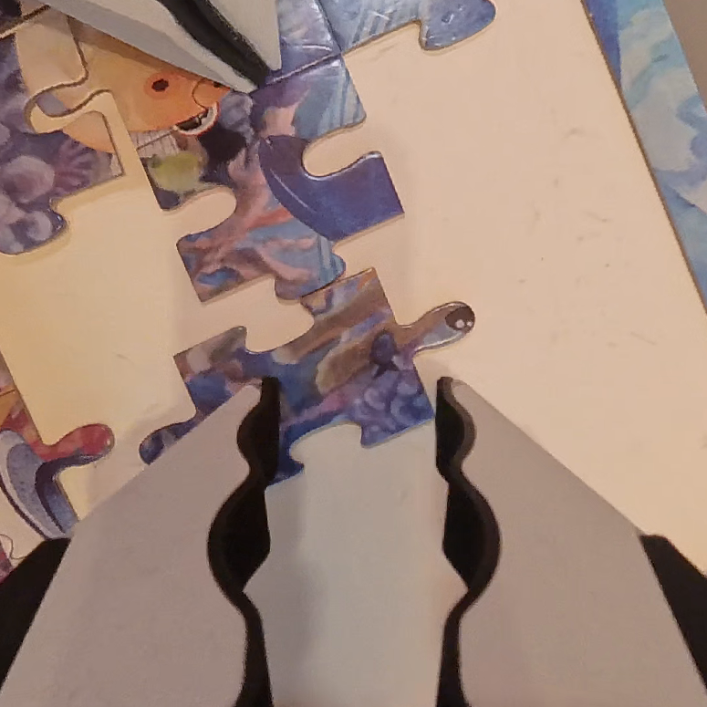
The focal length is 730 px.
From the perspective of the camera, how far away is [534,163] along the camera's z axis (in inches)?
6.21

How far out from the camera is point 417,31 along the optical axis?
0.525 feet

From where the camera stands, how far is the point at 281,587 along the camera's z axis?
155 mm

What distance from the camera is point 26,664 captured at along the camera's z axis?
0.235ft
